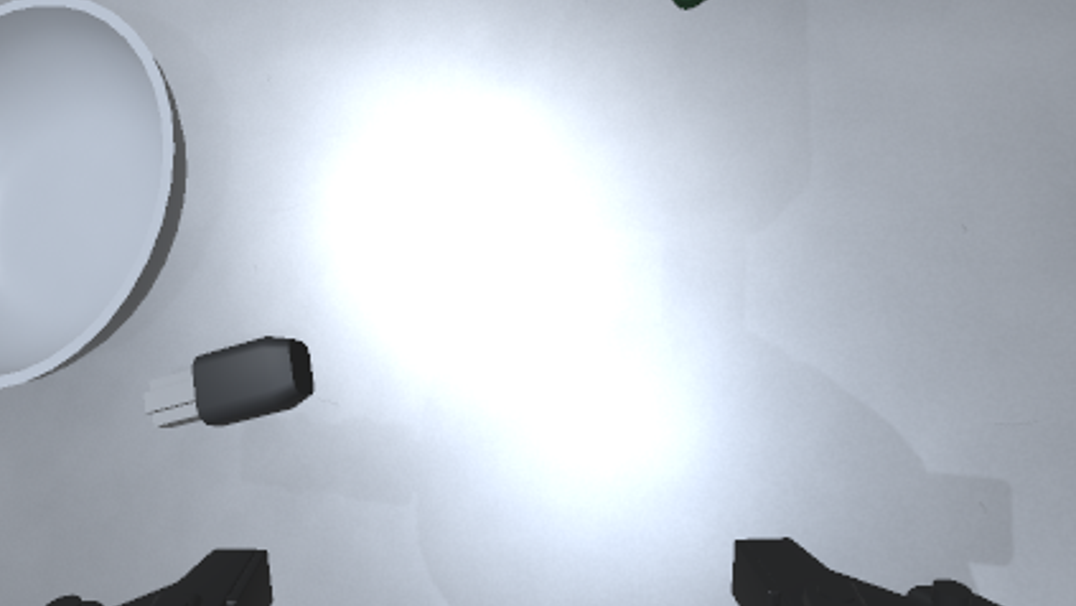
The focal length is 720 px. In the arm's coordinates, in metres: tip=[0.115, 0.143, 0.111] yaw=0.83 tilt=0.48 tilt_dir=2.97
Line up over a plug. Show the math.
Plug: pixel (235, 385)
Going straight down, the gripper lands at: (546, 543)
Gap right in the image ~ -0.070 m
Gap up in the image ~ 0.036 m
Image right, in the arm's axes = (cos(yaw), sin(yaw)) = (cos(0.83), sin(0.83)) = (0.675, 0.738)
Image up, in the arm's axes = (-sin(yaw), cos(yaw)) = (-0.738, 0.675)
Move = gap right * image right + gap up * image up = -0.070 * (0.675, 0.738) + 0.036 * (-0.738, 0.675) = (-0.074, -0.027) m
Target = tip + move = (0.115, 0.143) + (-0.074, -0.027) = (0.041, 0.116) m
Length of the move = sqrt((-0.074)**2 + (-0.027)**2) = 0.079 m
Lined up to begin with (within 0.02 m)? 0.079 >= 0.02, so no
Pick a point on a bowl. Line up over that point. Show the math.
Bowl: pixel (21, 194)
Going straight down, the gripper lands at: (546, 543)
Gap right in the image ~ -0.151 m
Gap up in the image ~ 0.097 m
Image right, in the arm's axes = (cos(yaw), sin(yaw)) = (cos(0.83), sin(0.83)) = (0.675, 0.738)
Image up, in the arm's axes = (-sin(yaw), cos(yaw)) = (-0.738, 0.675)
Move = gap right * image right + gap up * image up = -0.151 * (0.675, 0.738) + 0.097 * (-0.738, 0.675) = (-0.174, -0.046) m
Target = tip + move = (0.115, 0.143) + (-0.174, -0.046) = (-0.059, 0.097) m
Length of the move = sqrt((-0.174)**2 + (-0.046)**2) = 0.180 m
Lined up to begin with (within 0.02 m)? 0.180 >= 0.02, so no
